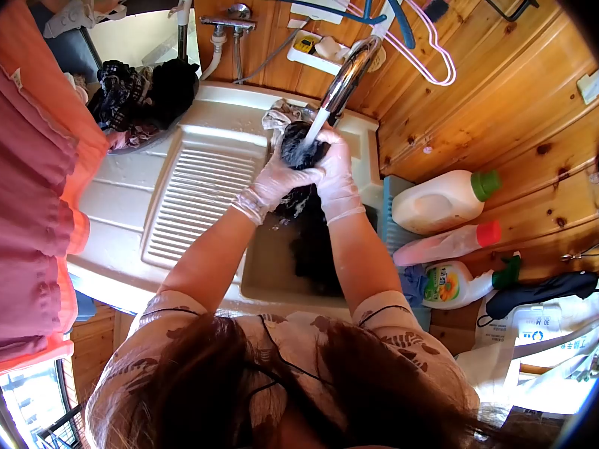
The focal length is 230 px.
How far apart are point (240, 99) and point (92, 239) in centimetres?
54.0

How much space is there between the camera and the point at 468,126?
1.084 ft

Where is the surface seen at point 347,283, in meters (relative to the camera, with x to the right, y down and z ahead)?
(0.079, 0.095, 0.356)

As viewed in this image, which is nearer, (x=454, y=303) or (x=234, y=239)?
(x=234, y=239)

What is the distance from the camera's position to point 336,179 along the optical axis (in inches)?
14.27

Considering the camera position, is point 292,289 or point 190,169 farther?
point 292,289

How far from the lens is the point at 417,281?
50.5cm

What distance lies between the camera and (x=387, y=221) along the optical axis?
1.789 feet

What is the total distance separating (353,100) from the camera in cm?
60.1

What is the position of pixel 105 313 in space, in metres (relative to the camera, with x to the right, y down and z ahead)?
(-1.074, 0.514, 0.875)

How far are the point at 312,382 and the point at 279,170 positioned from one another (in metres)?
0.303

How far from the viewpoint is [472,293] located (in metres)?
0.366

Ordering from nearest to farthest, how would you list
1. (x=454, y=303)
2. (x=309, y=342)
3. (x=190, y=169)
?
(x=309, y=342)
(x=454, y=303)
(x=190, y=169)

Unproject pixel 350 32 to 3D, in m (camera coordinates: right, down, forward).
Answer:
(0.120, -0.406, 0.355)

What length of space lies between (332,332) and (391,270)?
0.434ft

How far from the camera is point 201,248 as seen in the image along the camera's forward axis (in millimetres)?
314

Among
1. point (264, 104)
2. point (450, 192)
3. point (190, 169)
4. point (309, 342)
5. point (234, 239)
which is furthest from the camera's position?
point (264, 104)

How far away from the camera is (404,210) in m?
0.490

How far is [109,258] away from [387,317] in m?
0.577

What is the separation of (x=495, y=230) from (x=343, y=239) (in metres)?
0.291

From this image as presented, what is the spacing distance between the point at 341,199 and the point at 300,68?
38.0 centimetres

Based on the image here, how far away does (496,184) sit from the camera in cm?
31.7
